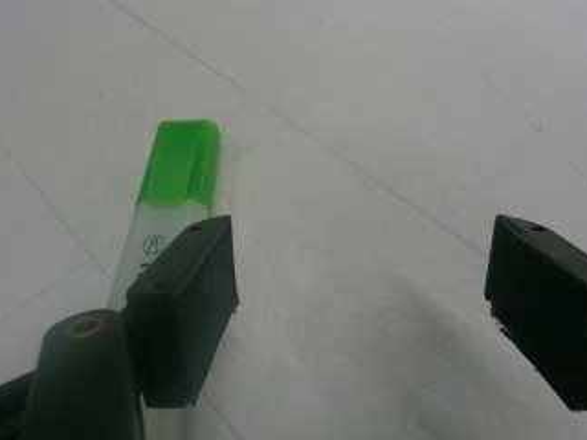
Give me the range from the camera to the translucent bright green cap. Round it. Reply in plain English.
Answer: Around 14 cm.
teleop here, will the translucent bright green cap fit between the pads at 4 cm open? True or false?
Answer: true
